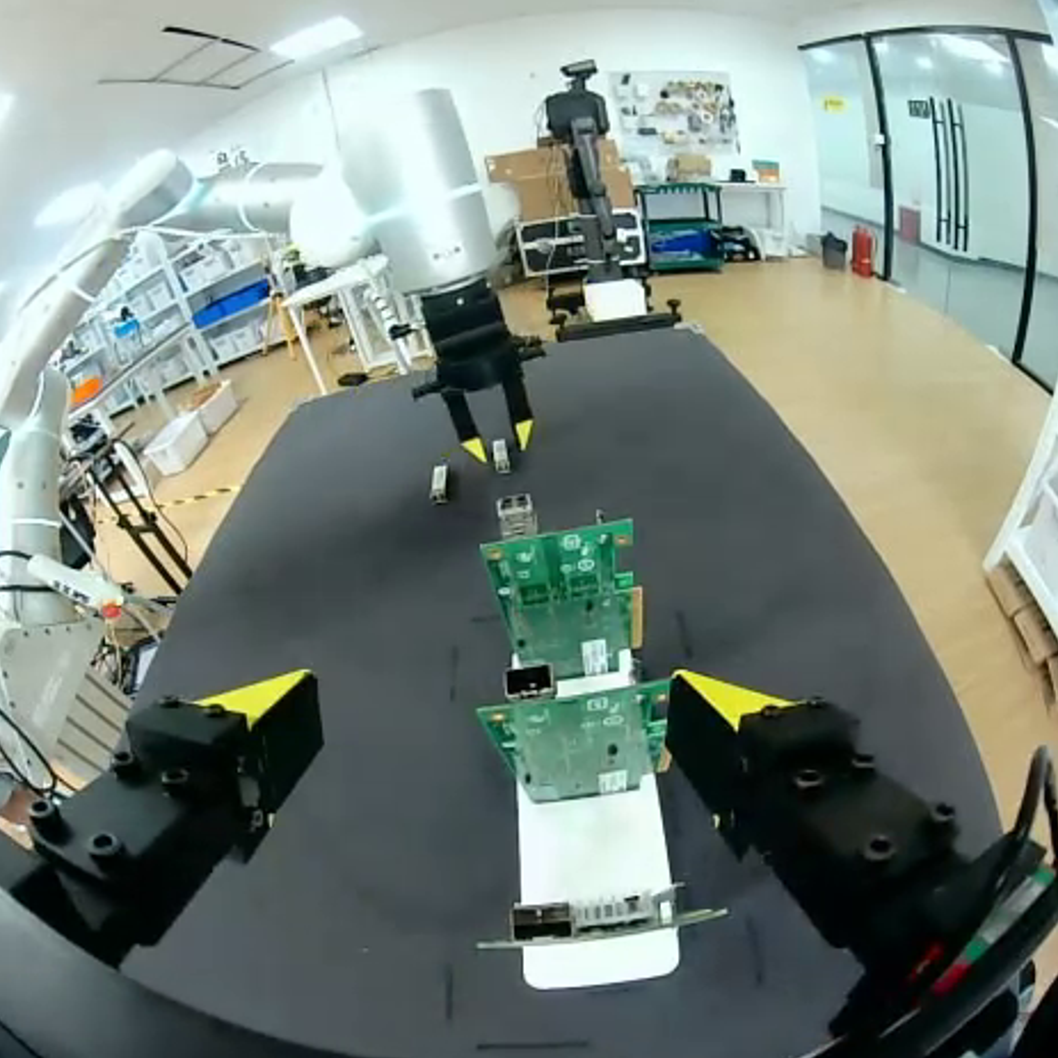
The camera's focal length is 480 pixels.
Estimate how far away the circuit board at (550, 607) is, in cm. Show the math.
Real span ≈ 6.4 cm
Edge pixels: (504, 615), (635, 593)
Apparent span = √((635 - 504)² + (615 - 593)²) = 133 px
Depth = focal length · real span / apparent span = 480 · 6.4 / 133 = 23.1 cm
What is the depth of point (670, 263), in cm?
311.9
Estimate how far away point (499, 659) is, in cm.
32.6
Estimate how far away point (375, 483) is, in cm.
52.8
